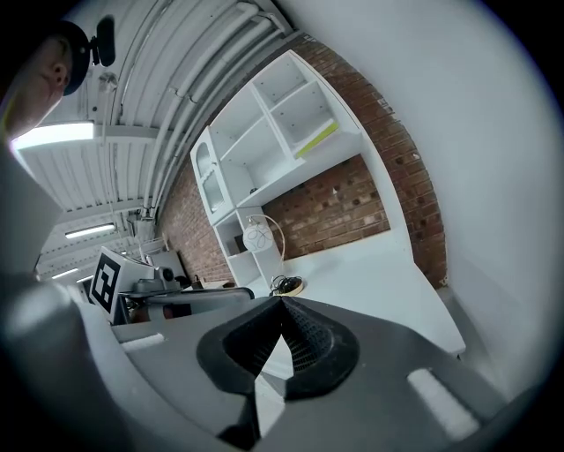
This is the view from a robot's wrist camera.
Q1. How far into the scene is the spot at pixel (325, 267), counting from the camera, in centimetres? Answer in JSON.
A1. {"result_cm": 71.9}

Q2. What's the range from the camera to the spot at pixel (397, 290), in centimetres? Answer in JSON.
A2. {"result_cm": 30.2}

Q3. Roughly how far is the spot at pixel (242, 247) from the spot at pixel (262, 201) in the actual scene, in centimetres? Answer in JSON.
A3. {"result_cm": 31.3}

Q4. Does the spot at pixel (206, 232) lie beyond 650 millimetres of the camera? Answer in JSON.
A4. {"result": true}

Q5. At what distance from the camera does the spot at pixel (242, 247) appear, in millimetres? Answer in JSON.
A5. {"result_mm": 734}

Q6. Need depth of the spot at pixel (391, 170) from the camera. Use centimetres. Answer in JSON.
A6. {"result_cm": 56.1}

